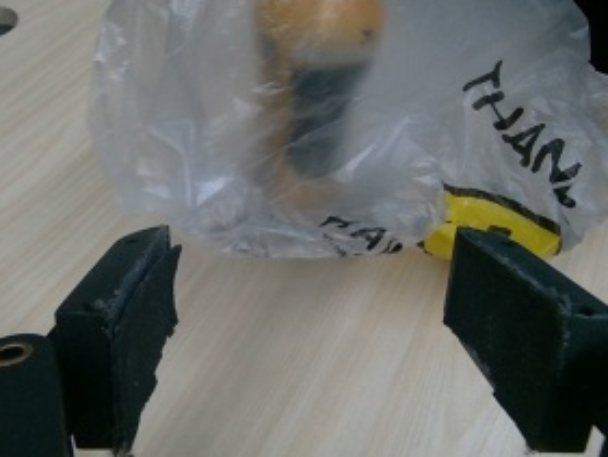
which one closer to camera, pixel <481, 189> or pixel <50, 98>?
pixel <481, 189>
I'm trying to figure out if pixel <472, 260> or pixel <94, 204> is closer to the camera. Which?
Pixel <472, 260> sits closer.
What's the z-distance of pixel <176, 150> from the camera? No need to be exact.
Pixel <176, 150> sits about 21cm away.
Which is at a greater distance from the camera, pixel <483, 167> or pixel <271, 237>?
Pixel <483, 167> is the farther one.
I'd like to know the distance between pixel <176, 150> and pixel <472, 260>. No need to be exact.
Somewhere around 15cm.
